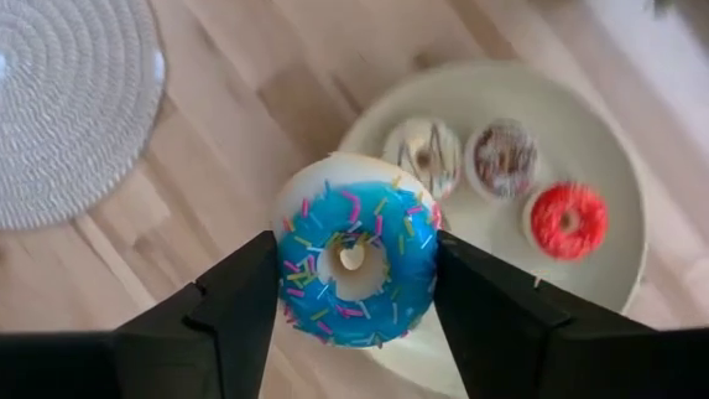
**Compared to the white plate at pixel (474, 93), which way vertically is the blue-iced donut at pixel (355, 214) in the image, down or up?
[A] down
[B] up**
A

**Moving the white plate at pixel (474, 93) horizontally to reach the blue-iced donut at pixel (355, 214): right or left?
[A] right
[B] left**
B

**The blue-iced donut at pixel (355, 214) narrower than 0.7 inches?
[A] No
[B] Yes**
A

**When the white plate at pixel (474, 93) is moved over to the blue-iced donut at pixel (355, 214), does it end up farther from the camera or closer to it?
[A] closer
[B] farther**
A

